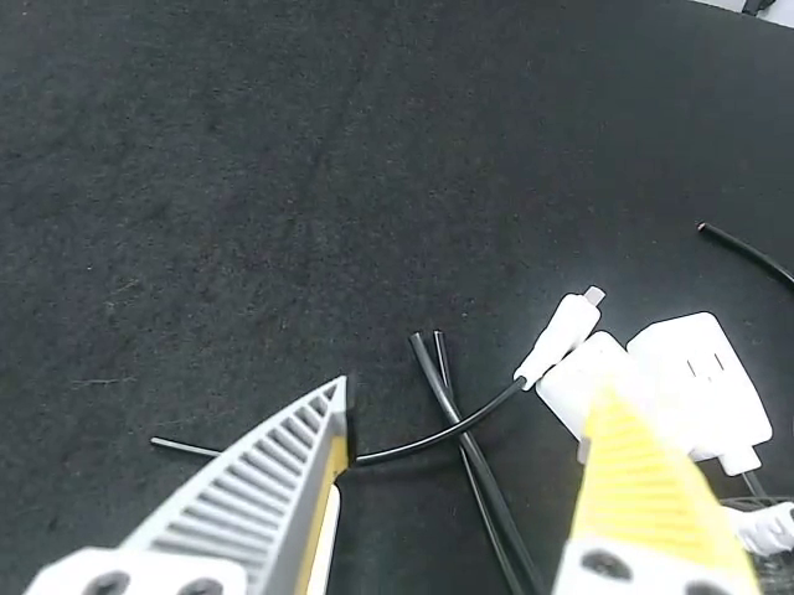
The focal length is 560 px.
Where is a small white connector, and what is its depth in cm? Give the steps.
Location: (563, 336)
Edge pixels: (545, 328), (574, 347)
Span in the image = sqrt((574 - 545)^2 + (347 - 328)^2) = 35 px
Actual span ≈ 1.2 cm
Depth = focal length * actual span / span in the image = 560 * 1.2 / 35 = 19.2 cm
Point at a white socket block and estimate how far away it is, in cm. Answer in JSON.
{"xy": [694, 378], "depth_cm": 20.0}
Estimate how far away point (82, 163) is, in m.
0.233
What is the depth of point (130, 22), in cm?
27.7
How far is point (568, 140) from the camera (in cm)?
27.9
